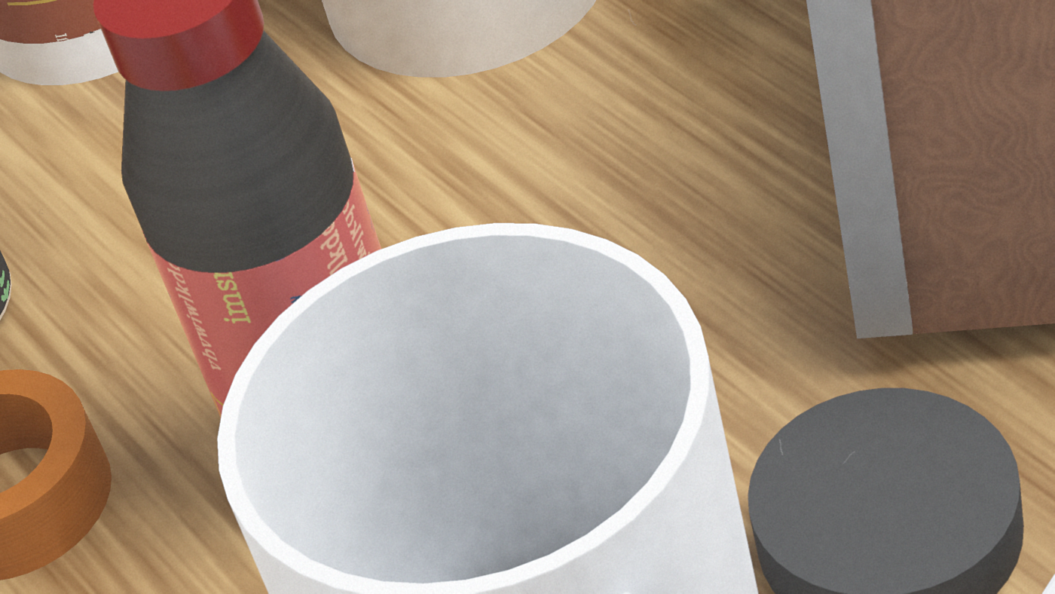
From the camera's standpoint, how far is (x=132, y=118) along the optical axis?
487mm

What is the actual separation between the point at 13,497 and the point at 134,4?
132 mm

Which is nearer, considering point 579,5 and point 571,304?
point 571,304

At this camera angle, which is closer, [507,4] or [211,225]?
[211,225]

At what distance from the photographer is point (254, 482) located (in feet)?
1.47

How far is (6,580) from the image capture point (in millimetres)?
560

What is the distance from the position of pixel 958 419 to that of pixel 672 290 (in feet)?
0.34

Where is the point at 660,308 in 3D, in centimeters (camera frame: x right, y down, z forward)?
(2.4, 0.2, 44.6)

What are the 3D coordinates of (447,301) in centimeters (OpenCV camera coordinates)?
(-1.5, 0.1, 47.3)

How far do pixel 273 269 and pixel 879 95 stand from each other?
4.91 inches

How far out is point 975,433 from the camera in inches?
20.32

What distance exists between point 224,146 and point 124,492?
4.82 inches

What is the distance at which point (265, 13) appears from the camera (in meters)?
0.69

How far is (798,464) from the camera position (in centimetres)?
51.9

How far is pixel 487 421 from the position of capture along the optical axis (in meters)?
0.50

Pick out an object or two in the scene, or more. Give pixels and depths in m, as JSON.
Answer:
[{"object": "cap", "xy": [887, 498], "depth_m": 0.509}]

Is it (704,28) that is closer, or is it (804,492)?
(804,492)

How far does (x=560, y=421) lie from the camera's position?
49.6cm
